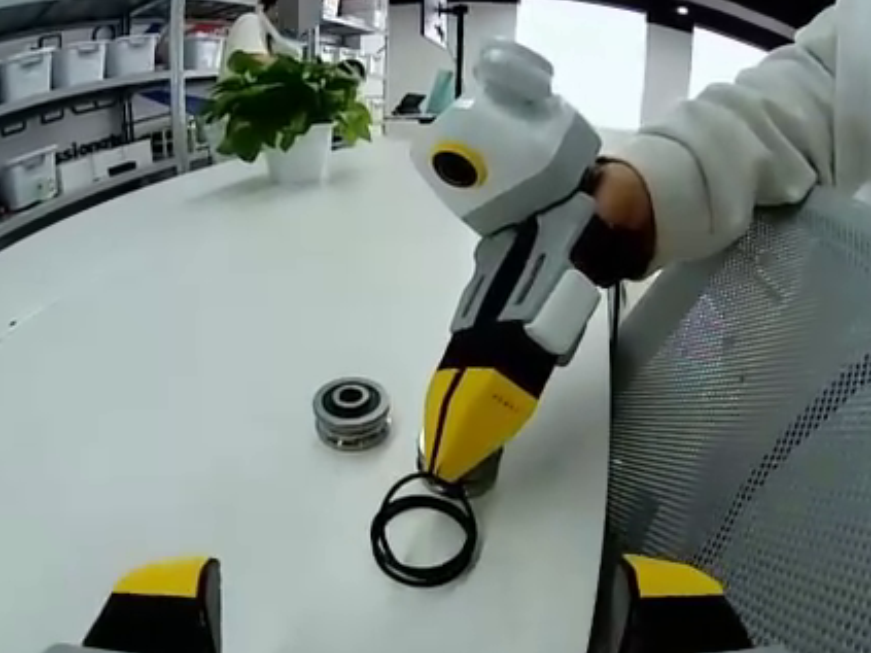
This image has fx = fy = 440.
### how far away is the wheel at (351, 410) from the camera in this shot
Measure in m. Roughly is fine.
The depth is 0.22 m.

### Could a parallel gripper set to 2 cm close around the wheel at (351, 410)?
No

